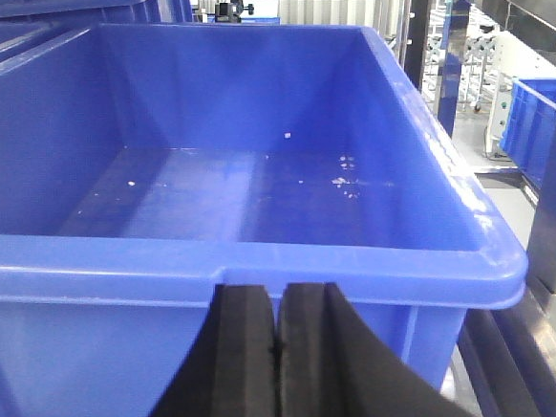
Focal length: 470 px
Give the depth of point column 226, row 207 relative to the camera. Roughly 52.4 cm from the viewpoint.
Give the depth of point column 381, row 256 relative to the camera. Roughly 18.5 cm from the viewpoint.
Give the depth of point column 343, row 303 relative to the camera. Roughly 10.0 cm from the viewpoint.
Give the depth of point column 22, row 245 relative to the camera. Roughly 19.2 cm from the viewpoint.
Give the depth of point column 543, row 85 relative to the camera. Roughly 100.2 cm from the viewpoint.
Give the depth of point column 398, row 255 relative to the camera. Roughly 18.5 cm from the viewpoint.
